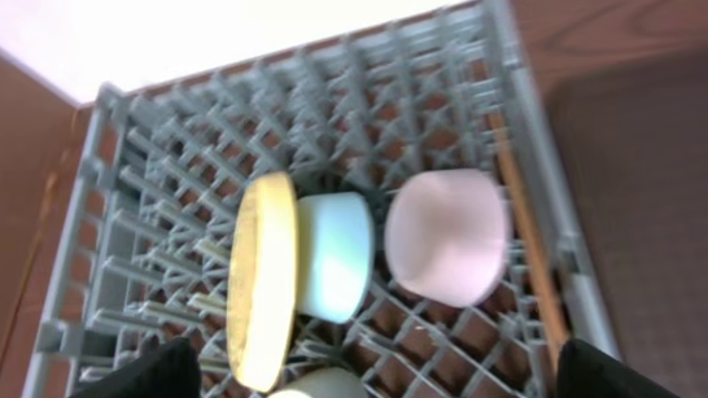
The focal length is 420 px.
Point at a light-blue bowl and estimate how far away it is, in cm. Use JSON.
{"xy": [336, 256], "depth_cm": 32.8}
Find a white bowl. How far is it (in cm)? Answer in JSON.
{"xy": [446, 235], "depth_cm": 31.2}
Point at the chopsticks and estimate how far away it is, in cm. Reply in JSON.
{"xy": [527, 241], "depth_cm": 38.9}
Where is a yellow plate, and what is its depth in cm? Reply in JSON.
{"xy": [262, 279], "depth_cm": 28.5}
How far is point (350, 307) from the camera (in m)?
0.343
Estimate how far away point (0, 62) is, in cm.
58.0
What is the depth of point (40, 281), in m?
0.560
